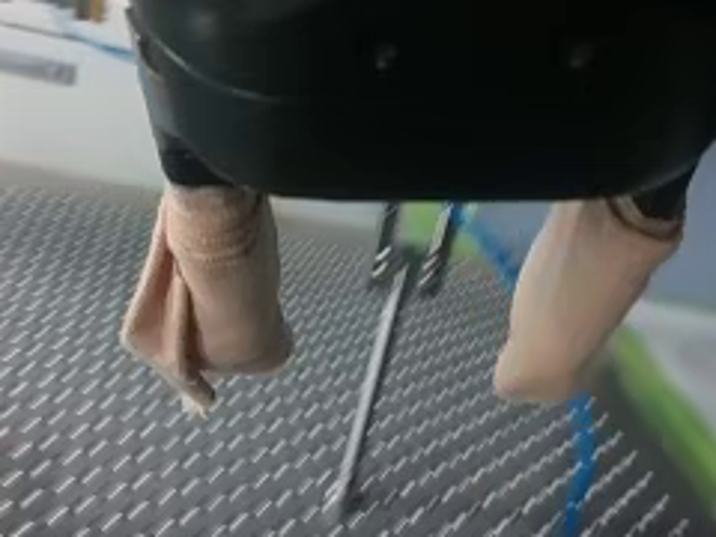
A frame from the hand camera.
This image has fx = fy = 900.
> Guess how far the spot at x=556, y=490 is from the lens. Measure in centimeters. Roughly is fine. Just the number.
45
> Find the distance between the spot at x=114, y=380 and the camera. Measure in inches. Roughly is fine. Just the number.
18
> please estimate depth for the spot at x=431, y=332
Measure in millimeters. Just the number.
594
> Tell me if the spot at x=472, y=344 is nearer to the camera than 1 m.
yes
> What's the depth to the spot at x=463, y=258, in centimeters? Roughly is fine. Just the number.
76
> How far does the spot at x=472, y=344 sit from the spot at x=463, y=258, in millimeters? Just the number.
182
